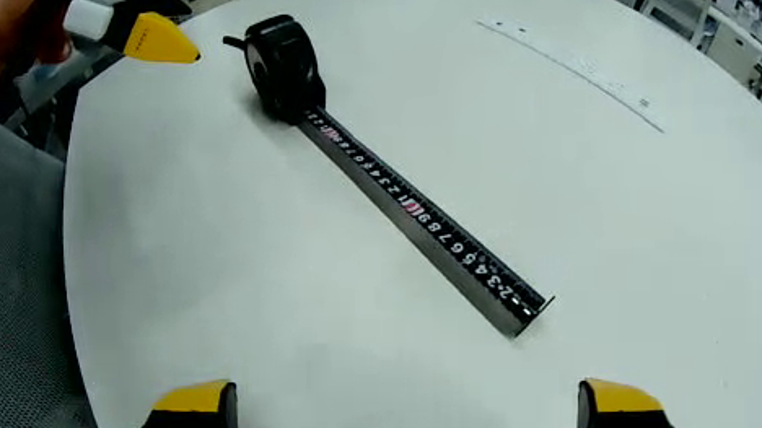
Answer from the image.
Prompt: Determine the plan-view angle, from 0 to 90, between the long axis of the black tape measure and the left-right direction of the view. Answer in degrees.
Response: 48 degrees.

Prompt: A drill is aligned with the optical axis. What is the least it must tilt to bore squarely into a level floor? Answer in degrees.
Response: 36 degrees.

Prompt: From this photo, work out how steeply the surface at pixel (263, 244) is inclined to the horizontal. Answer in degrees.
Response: 0 degrees.

